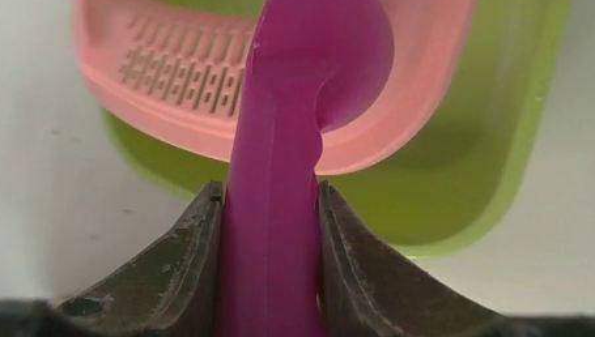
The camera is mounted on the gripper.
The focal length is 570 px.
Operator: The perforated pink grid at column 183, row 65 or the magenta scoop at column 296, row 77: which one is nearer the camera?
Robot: magenta scoop
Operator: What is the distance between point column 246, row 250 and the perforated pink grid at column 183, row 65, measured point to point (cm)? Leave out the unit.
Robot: 20.5
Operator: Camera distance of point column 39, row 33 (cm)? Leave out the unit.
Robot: 51.1
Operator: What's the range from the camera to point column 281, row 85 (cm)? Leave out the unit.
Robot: 15.1
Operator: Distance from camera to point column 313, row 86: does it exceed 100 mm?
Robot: yes
